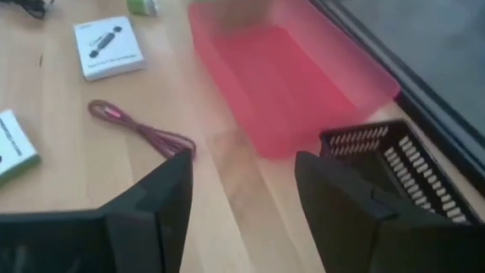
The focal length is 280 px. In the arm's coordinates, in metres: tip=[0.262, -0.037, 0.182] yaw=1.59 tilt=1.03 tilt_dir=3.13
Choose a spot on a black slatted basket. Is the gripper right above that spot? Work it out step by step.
Black slatted basket: pixel (382, 149)
Where the gripper would land: (221, 265)
Error right in the picture ≈ 0.198 m
Error up in the picture ≈ 0.129 m
Picture right, in the arm's axes = (cos(yaw), sin(yaw)) = (cos(1.59), sin(1.59)) = (-0.019, 1.000)
Picture up, in the arm's axes = (-sin(yaw), cos(yaw)) = (-1.000, -0.019)
Move = error right × picture right + error up × picture up = 0.198 × (-0.019, 1.000) + 0.129 × (-1.000, -0.019) = (-0.133, 0.196) m
New position = tip + move = (0.262, -0.037) + (-0.133, 0.196) = (0.129, 0.159) m
Distance to move = √((-0.133)² + 0.196²) = 0.237 m
Lined up (within 0.02 m)? 0.237 ≥ 0.02, so no
